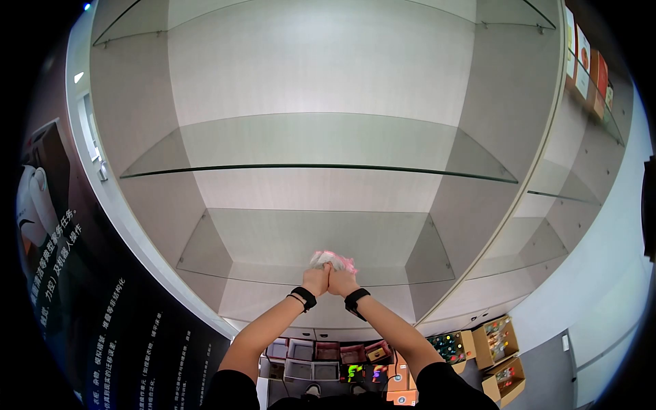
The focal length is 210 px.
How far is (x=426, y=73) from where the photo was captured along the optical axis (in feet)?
1.66

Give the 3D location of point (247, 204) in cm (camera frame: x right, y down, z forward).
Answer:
(-37.1, -1.8, 80.0)

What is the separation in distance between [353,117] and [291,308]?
20.96 inches

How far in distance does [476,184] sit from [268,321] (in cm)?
64.4

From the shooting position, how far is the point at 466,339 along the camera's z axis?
1.10 metres

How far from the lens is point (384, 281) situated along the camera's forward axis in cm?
126.9

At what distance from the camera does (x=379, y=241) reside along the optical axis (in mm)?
1008

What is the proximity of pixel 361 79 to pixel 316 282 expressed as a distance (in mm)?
572

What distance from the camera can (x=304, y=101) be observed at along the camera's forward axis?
21.39 inches

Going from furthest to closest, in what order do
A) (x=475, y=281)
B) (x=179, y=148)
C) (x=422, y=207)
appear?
(x=475, y=281), (x=422, y=207), (x=179, y=148)

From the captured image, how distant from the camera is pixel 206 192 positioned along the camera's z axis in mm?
749

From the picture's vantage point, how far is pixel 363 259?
3.609 feet

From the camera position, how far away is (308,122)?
23.08 inches

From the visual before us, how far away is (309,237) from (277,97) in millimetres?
628

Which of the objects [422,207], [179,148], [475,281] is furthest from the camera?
[475,281]

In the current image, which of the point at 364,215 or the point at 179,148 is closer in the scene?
the point at 179,148

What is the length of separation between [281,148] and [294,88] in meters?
0.19

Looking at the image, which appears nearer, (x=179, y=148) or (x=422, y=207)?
(x=179, y=148)

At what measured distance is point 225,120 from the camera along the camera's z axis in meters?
0.56

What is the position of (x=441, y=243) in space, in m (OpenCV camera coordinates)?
(0.388, 0.132, 0.720)

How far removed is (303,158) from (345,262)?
349 millimetres

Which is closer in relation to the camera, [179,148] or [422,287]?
[179,148]

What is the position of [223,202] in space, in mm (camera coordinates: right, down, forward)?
(-484, -27, 786)
